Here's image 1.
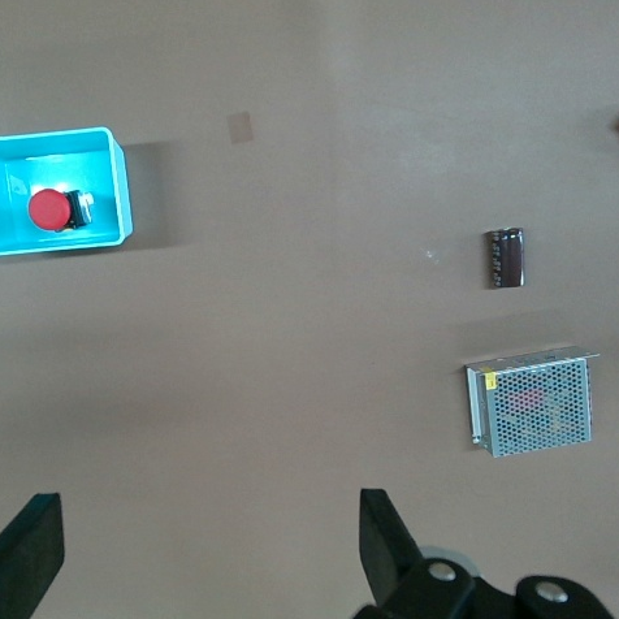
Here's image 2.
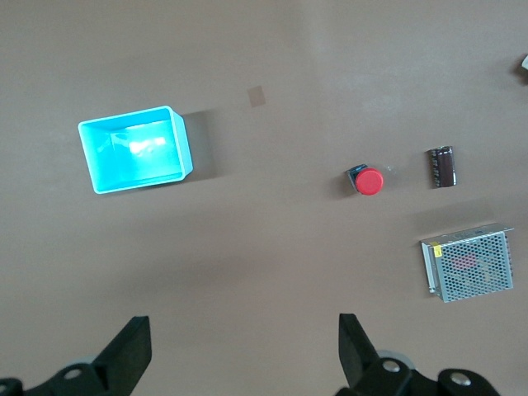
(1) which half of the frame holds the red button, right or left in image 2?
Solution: Right.
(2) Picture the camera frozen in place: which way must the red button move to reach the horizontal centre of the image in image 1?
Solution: Right.
